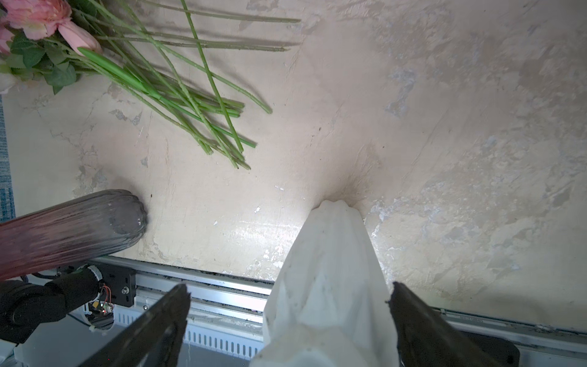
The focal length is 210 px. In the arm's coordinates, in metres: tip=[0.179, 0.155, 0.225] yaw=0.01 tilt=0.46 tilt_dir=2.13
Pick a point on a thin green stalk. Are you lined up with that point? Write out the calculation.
Thin green stalk: pixel (237, 17)
Spot straight below the gripper: (324, 206)
Gap right in the picture ≈ -0.130 m
Gap up in the picture ≈ 0.260 m
Picture right, in the arm's axes = (cos(yaw), sin(yaw)) = (cos(0.01), sin(0.01)) = (1.000, 0.010)
Picture up, in the arm's axes = (-sin(yaw), cos(yaw)) = (-0.010, 1.000)
Move = gap right · picture right + gap up · picture up = -0.130 · (1.000, 0.010) + 0.260 · (-0.010, 1.000) = (-0.133, 0.259) m
New position = tip + move = (0.179, 0.155) + (-0.133, 0.259) = (0.046, 0.414) m
Distance to move = √((-0.133)² + 0.259²) = 0.291 m
Lined up (within 0.02 m)? 0.291 ≥ 0.02, so no
